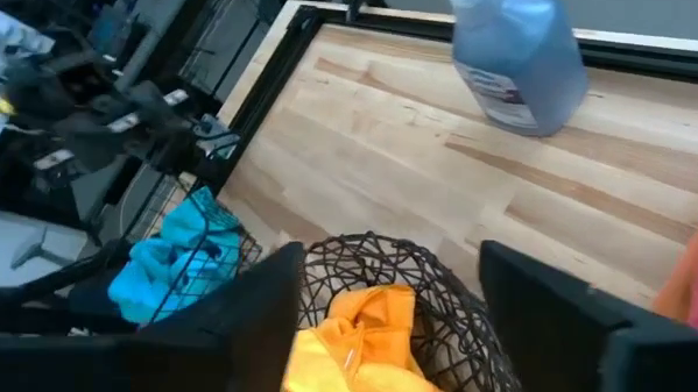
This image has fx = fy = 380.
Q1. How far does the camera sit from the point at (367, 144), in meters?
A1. around 0.574 meters

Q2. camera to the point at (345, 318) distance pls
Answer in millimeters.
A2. around 420 millimeters

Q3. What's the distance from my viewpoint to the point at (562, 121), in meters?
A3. around 0.396 meters

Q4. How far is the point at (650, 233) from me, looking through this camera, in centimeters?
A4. around 32.6 centimeters

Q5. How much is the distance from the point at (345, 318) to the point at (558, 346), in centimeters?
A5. around 36.8 centimeters

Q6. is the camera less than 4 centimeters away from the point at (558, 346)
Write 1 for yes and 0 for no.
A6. 0

